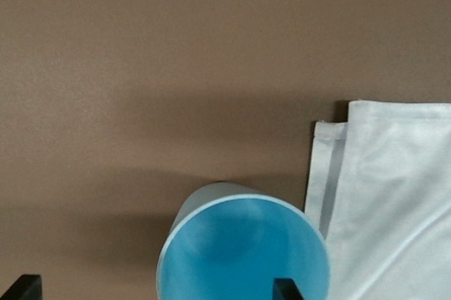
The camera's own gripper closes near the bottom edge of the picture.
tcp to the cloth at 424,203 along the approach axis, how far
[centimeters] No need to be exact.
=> About 9 cm.
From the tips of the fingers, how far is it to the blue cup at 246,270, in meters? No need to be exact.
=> About 0.09 m.
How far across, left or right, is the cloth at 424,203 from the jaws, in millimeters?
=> Right 165 mm.
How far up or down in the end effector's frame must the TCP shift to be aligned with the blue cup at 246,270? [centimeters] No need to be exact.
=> Down 2 cm.
